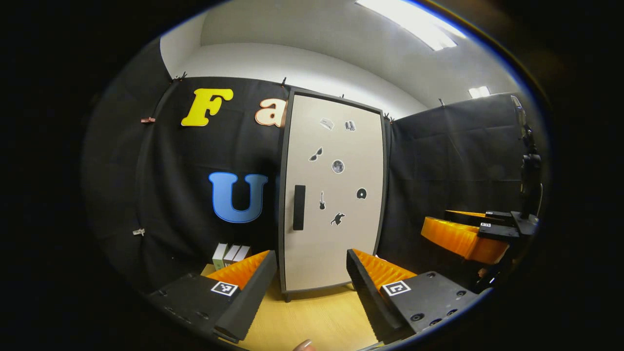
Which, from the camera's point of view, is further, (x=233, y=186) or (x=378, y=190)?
(x=233, y=186)

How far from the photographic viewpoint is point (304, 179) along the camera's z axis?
1.542ft

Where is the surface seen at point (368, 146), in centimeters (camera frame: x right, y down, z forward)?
(21.5, -13.2, 53.5)

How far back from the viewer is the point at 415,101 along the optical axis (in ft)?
5.03

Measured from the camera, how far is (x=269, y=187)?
34.80 inches

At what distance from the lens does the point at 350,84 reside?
1.22 meters

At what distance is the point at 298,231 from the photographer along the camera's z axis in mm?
459

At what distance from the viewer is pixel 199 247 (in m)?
0.66

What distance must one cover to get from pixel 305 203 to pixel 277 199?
0.09 meters

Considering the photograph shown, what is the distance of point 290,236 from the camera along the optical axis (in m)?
0.45

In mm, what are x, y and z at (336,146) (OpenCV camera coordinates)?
(88, -119, 502)

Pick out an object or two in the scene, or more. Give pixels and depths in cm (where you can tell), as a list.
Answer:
- closed cabinet door (332, 195): 49.0 cm
- wooden table (317, 317)

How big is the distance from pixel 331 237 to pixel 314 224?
87mm

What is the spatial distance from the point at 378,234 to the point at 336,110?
0.56 metres

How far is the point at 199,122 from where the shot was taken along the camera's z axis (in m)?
0.70

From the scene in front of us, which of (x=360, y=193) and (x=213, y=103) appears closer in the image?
(x=360, y=193)

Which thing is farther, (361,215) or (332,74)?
(332,74)

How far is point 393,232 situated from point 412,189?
33.4 centimetres
